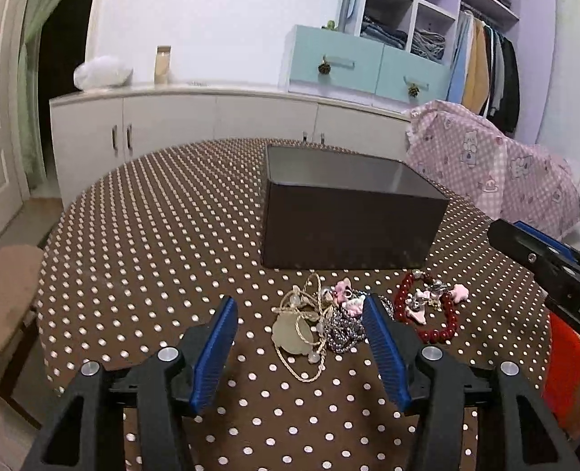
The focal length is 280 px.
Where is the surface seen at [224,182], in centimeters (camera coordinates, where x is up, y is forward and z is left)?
(6.4, 32.5, 7.8)

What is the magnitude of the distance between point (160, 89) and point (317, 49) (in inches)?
24.34

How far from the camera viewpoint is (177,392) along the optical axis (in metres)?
0.063

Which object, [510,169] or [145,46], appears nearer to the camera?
[510,169]

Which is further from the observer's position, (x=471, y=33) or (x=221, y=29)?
(x=221, y=29)

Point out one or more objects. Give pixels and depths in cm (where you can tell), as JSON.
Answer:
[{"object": "round table", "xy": [141, 231], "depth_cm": 21.7}, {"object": "dark rectangular box", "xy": [353, 218], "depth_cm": 18.7}, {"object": "flat pendant", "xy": [293, 337], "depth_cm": 14.3}, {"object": "red bead bracelet", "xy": [432, 315]}, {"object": "silver beaded chain", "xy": [346, 333]}]

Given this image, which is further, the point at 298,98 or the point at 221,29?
the point at 221,29

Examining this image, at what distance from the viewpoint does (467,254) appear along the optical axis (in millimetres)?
257

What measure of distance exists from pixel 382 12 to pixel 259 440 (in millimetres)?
1660

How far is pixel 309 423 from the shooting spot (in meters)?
0.109

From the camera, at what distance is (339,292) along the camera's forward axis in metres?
0.169

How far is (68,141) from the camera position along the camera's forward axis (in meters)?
0.848

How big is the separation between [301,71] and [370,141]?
0.394m

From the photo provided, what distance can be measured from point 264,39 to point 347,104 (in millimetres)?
613

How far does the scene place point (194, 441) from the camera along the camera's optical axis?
0.092 metres

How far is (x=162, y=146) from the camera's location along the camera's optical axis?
95.2 cm

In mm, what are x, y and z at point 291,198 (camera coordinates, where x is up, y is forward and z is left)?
(23, 174, -1)

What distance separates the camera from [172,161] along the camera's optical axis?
1.201ft
